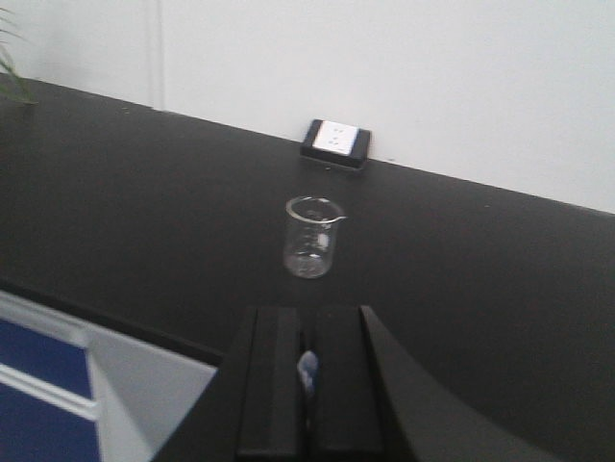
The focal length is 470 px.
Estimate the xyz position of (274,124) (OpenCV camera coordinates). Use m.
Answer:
(-0.081, -0.228, 1.181)

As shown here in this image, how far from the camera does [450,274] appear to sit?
0.723 metres

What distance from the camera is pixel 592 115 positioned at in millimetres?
957

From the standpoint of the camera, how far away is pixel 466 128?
3.425 ft

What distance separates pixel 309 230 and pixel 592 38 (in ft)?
2.305

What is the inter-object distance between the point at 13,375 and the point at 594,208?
3.733 ft

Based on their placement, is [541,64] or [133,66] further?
[133,66]

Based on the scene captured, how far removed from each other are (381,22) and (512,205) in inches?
18.63

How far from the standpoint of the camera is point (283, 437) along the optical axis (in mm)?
76

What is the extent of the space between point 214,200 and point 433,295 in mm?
405

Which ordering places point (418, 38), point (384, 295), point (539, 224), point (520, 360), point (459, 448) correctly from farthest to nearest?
1. point (418, 38)
2. point (539, 224)
3. point (384, 295)
4. point (520, 360)
5. point (459, 448)

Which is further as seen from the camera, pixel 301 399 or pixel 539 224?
pixel 539 224

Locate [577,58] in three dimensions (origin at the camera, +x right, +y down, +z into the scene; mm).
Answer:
(523, -306, 925)

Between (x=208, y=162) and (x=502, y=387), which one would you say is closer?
(x=502, y=387)

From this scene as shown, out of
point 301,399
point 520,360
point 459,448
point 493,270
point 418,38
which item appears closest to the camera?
point 459,448

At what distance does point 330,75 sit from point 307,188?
31.1cm

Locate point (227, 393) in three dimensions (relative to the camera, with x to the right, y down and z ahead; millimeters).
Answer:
(-14, 32, 86)

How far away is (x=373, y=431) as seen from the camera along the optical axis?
81mm

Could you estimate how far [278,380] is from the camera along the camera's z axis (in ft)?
0.298

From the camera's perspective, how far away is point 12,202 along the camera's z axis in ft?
2.450

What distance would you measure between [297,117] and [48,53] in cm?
72.2

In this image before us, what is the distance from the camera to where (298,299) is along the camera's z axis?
61.8 cm

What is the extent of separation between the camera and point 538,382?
545mm
